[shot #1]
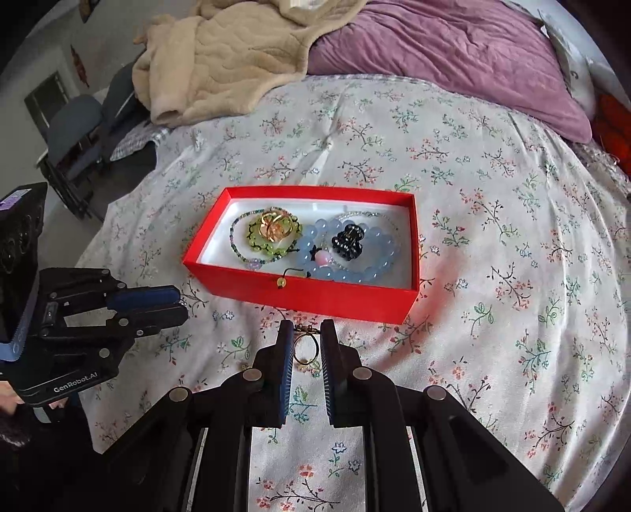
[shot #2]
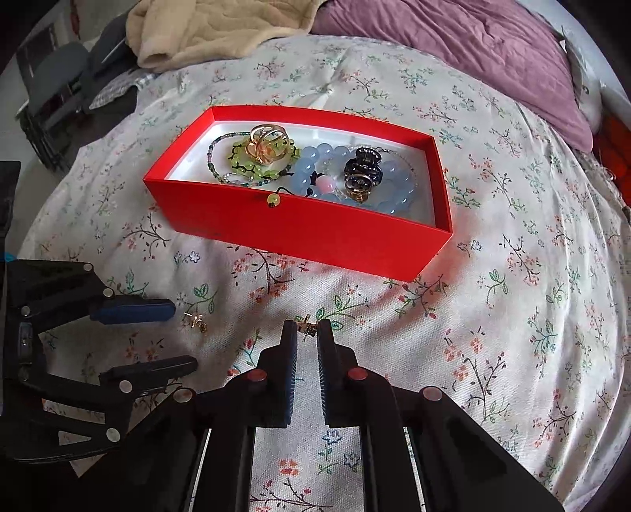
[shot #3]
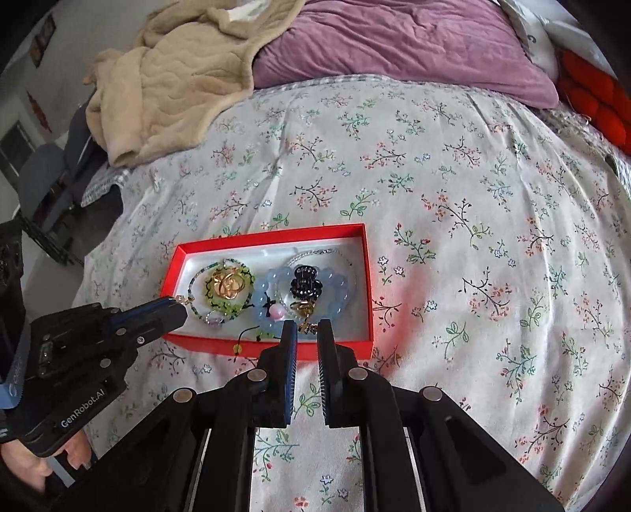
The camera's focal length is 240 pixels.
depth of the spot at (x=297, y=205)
Approx. 283 millimeters.
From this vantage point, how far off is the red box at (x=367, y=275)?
Approx. 162 millimeters.
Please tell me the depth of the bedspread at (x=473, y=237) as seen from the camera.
Approx. 207 millimeters.
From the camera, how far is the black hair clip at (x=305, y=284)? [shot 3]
Approx. 180 millimeters.
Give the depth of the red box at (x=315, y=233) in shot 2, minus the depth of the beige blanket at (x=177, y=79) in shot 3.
-345 millimeters.
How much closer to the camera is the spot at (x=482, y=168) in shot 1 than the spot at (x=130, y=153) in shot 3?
270 millimeters.
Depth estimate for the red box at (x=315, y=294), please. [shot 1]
Approx. 169 millimeters.
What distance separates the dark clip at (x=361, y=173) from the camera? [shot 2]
Approx. 137 millimeters.
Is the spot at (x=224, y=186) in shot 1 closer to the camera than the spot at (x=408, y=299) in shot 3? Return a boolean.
False
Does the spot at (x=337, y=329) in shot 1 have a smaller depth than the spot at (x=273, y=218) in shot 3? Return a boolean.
True
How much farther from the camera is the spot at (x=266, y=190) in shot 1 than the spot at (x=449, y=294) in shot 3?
36 millimeters.
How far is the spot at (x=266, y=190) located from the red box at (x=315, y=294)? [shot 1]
Approx. 116 millimeters.
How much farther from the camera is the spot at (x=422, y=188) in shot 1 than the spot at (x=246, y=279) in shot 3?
54 millimeters.
